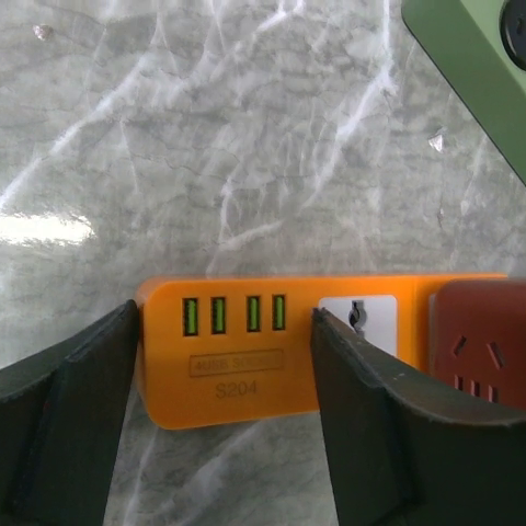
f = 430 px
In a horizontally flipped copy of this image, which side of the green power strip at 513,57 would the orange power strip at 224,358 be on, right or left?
Right.
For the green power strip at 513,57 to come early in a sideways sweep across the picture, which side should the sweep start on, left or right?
Right.
